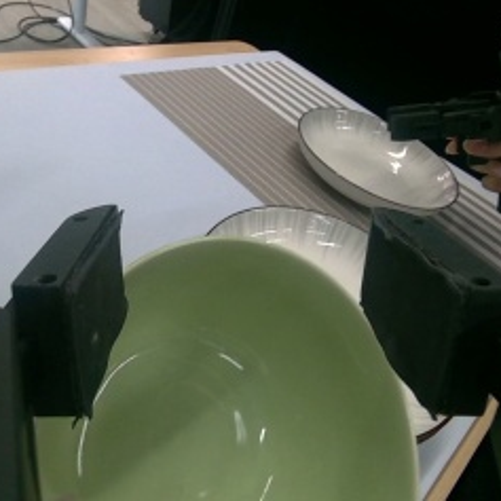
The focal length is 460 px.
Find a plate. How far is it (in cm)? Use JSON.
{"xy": [301, 231], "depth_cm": 35.5}
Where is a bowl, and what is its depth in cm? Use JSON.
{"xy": [387, 174], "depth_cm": 51.3}
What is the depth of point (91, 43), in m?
2.07
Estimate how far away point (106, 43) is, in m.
2.15
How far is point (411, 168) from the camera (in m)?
0.52
